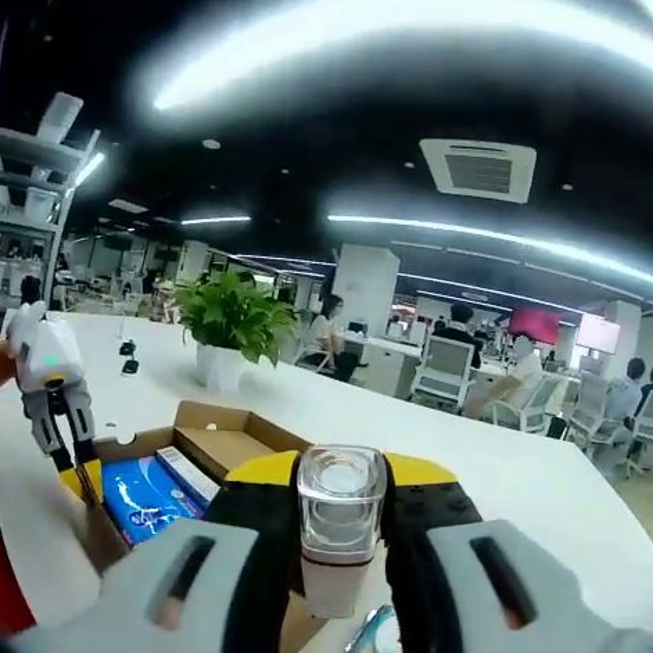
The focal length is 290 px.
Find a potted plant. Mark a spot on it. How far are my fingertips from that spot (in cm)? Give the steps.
Where the fingertips would meet: at (355, 444), depth ~ 12.8 cm
Potted plant: at (234, 323), depth ~ 75.0 cm
Ahead = object depth - fingertip depth = 75.0 - 12.8 = 62.2 cm
Right of the fingertips ~ -26.7 cm
Down from the fingertips ~ -6.0 cm
Distance = sqrt(ahead**2 + right**2 + down**2) = sqrt(62.2**2 + (-26.7)**2 + (-6.0)**2) = 68.0 cm
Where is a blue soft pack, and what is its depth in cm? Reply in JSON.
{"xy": [143, 497], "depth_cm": 22.3}
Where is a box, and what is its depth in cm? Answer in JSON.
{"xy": [216, 437], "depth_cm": 38.4}
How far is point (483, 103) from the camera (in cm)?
136.2
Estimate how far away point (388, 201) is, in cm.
327.7
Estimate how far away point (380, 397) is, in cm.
110.4
